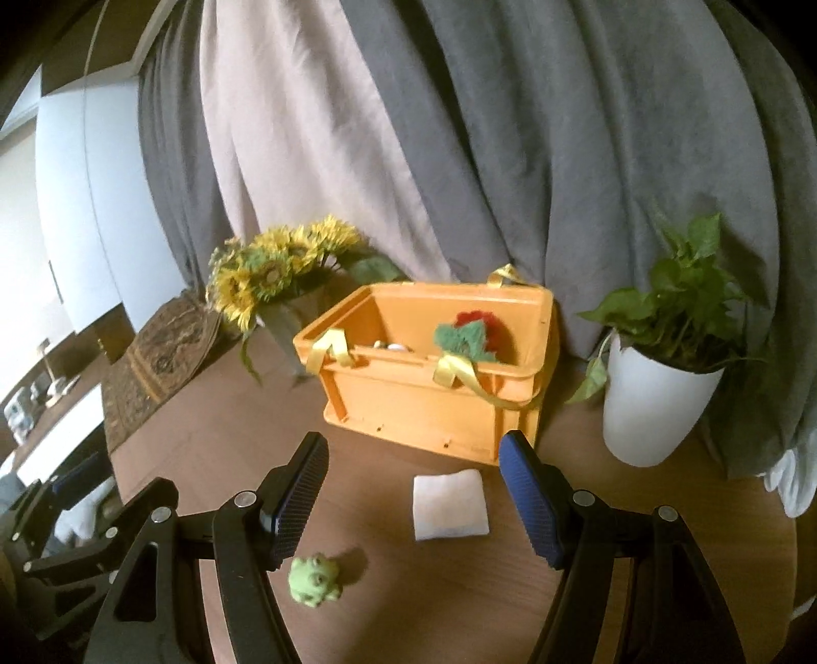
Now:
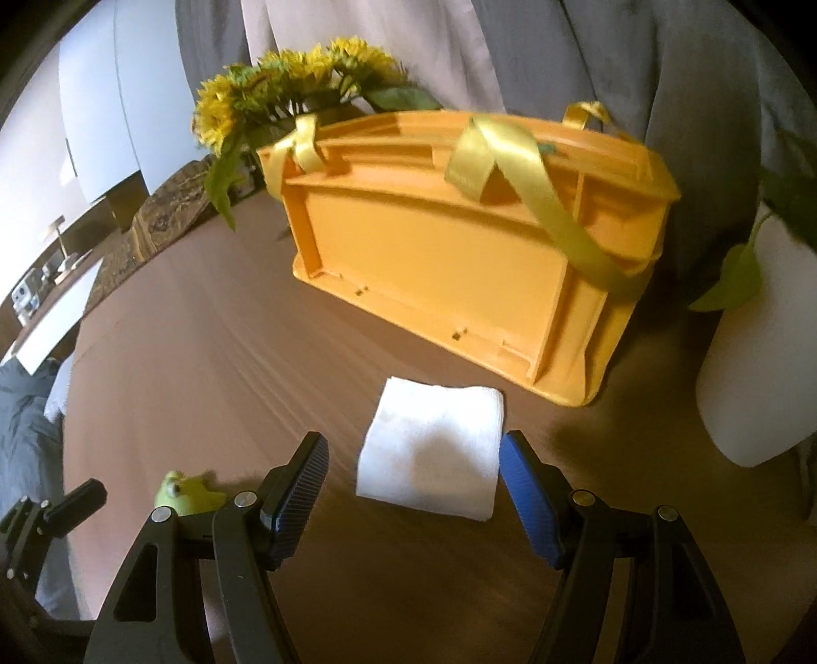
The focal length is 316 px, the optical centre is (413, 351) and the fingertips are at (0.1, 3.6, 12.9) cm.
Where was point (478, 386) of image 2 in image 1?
[464, 469]
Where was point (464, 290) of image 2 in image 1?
[446, 422]
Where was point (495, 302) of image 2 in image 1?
[464, 425]
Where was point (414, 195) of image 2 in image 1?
[414, 384]
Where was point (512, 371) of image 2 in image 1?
[480, 457]
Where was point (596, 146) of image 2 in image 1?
[509, 298]
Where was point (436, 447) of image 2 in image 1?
[451, 504]
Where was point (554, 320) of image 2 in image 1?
[496, 429]
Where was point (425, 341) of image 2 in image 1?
[427, 452]
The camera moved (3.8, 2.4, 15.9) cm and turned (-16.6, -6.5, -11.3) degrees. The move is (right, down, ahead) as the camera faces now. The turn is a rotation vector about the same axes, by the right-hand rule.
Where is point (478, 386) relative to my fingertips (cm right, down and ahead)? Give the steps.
In image 1: (464, 469)
Lens distortion: small
With the camera's turn undone = (464, 469) rotated by (16.6, 6.5, 11.3) degrees = (482, 385)
Shift in x = 482 - 478 = 4 px, too small to triangulate
Depth ≈ 19.3 cm
Right of the camera = (x - centre x) · depth / focal length = (478 - 413) · 19.3 / 316 = 4.0 cm
Down from the camera = (y - centre y) · depth / focal length = (386 - 351) · 19.3 / 316 = 2.1 cm
Offset = (right, down, depth) - fingertips = (4.0, 2.1, 19.3) - (0.1, 3.6, 12.9) = (3.9, -1.5, 6.4) cm
Is that point where the fingertips would close? no
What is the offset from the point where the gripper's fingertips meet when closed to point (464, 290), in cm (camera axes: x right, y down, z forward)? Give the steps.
In image 1: (446, 422)
Lens distortion: small
With the camera's turn undone = (446, 422) rotated by (16.6, 6.5, 11.3) degrees = (476, 339)
Shift in y = 339 - 290 = 49 px
Pixels from centre = 339 - 351 = -12 px
Depth = (focal length · move down - pixels from centre · move ahead) / shift = (316 · 2.4 - (-12) · 15.9) / 49 = (758.4 - (-190.8)) / 49 = 949.2 / 49 = 19.4 cm
Right of the camera ≈ 3.2 cm
Down from the camera ≈ -3.9 cm
Offset = (right, down, depth) - fingertips = (3.2, -3.9, 19.4) - (0.1, 3.6, 12.9) = (3.1, -7.5, 6.5) cm
Is that point where the fingertips would close? no
